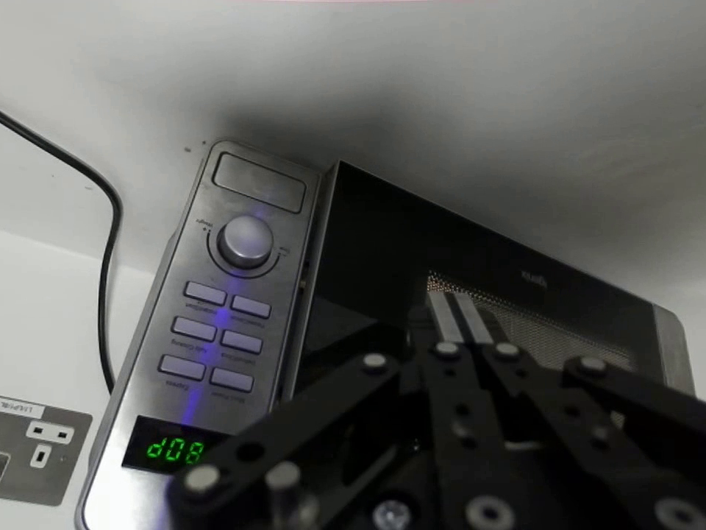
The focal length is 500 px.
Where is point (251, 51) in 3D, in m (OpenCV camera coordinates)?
(-0.058, -0.123, 0.290)

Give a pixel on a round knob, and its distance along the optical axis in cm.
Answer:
[247,241], 30.1 cm

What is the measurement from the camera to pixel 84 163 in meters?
0.411

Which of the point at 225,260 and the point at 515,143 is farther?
the point at 515,143

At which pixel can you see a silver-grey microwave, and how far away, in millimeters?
[393, 244], 339 millimeters

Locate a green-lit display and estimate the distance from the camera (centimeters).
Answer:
(170, 448), 25.2 centimeters

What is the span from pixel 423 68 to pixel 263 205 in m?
0.130

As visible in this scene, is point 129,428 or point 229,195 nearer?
point 129,428

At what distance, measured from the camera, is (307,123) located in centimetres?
33.6

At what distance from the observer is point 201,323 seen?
28.1 centimetres

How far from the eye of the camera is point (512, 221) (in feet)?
1.322

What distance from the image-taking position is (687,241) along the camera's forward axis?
39.3 centimetres

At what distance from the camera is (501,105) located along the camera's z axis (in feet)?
0.985

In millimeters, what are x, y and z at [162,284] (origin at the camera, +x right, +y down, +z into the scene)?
(-107, 11, 282)

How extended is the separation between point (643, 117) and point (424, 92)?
12.7cm

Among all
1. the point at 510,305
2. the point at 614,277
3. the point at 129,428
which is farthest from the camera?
the point at 614,277

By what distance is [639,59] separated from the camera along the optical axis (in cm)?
26.2

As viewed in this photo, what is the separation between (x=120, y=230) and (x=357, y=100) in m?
0.313

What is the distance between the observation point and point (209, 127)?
0.353 meters

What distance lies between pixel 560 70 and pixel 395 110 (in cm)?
9.6
